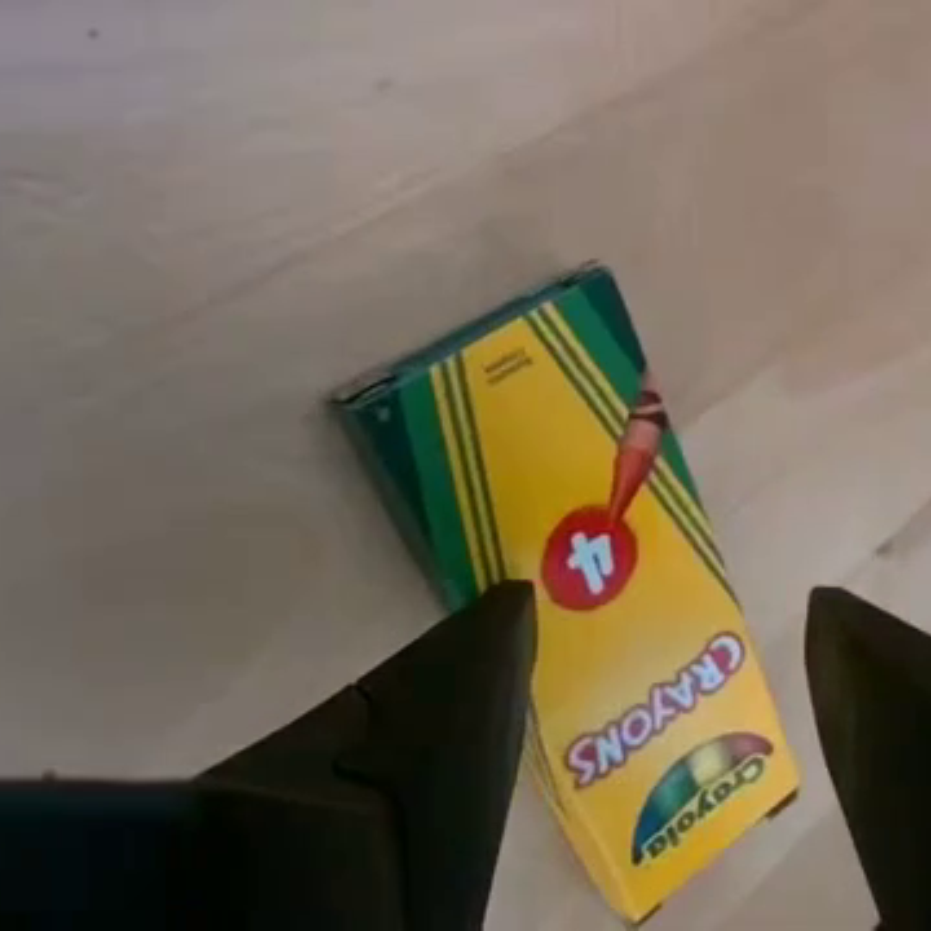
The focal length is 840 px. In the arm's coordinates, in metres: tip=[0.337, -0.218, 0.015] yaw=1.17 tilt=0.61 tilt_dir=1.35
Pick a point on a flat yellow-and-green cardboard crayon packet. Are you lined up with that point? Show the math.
Flat yellow-and-green cardboard crayon packet: pixel (580, 583)
Going straight down, the gripper lands at: (606, 589)
Gap right in the picture ≈ -0.004 m
Gap up in the picture ≈ 0.002 m
Picture right, in the arm's axes = (cos(yaw), sin(yaw)) = (cos(1.17), sin(1.17)) = (0.390, 0.921)
Picture up, in the arm's axes = (-sin(yaw), cos(yaw)) = (-0.921, 0.390)
Move = gap right · picture right + gap up · picture up = -0.004 · (0.390, 0.921) + 0.002 · (-0.921, 0.390) = (-0.003, -0.003) m
Goal = tip + move = (0.337, -0.218) + (-0.003, -0.003) = (0.334, -0.221) m
Distance to move = √((-0.003)² + (-0.003)²) = 0.004 m
Lined up (within 0.02 m)? 0.004 < 0.02, so yes
